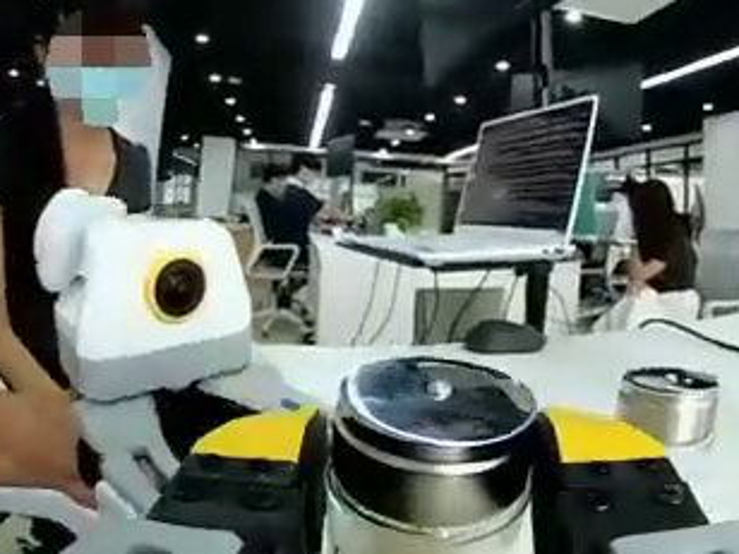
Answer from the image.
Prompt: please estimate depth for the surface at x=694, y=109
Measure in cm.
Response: 460.6 centimetres

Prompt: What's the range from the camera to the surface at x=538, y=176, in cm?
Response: 78.1 centimetres

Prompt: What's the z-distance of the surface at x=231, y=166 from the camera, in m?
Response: 6.499 metres

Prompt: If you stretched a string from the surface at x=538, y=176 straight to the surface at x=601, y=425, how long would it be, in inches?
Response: 29.6 inches

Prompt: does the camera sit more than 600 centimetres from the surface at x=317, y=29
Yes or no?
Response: No

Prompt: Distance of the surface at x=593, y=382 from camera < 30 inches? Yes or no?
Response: Yes

